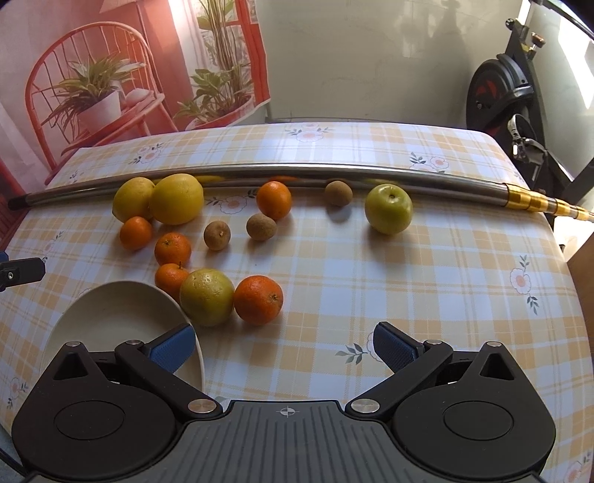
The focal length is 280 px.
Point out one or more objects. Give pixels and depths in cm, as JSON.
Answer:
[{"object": "checked tablecloth", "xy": [371, 282], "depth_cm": 23.5}, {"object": "yellow-green citrus", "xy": [207, 297], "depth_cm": 20.5}, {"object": "green apple", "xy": [388, 208], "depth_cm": 23.3}, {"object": "orange mandarin", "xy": [258, 300], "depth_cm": 20.5}, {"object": "steel tube", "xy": [334, 173], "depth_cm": 28.5}, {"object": "cream plate", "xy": [111, 316], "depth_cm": 23.6}]

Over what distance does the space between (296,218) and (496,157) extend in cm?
34.3

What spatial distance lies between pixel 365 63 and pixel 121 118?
3.494ft

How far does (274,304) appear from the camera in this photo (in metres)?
0.208

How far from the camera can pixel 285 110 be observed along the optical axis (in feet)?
4.227

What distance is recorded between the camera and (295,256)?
0.262m

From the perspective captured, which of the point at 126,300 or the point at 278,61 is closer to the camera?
the point at 126,300

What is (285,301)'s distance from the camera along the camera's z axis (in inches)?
9.31

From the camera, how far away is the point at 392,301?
22.3 centimetres

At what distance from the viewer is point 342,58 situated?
1.021 metres

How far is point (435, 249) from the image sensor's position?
0.803ft

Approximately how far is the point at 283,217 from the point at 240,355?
0.148 meters

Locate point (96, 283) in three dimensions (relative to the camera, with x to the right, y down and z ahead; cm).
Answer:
(-22.3, 2.8, 27.3)

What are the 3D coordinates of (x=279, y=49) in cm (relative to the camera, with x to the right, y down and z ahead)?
(-2.4, -97.2, 101.4)

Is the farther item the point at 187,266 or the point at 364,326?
the point at 187,266

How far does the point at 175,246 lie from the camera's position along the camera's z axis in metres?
0.252

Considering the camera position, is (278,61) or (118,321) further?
(278,61)

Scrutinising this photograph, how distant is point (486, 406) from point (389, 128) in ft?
1.405
